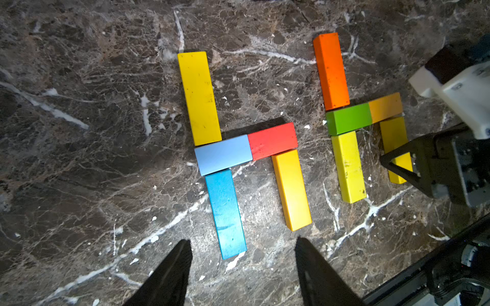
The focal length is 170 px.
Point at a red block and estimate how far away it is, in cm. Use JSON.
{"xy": [273, 140], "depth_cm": 20.1}
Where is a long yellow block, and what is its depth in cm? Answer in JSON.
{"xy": [288, 173], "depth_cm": 20.7}
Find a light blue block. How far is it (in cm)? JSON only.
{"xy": [220, 155], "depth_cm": 18.6}
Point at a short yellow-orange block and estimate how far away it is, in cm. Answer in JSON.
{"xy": [393, 130], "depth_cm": 25.4}
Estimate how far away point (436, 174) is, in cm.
18.5
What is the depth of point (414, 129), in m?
0.28
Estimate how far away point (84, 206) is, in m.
0.17
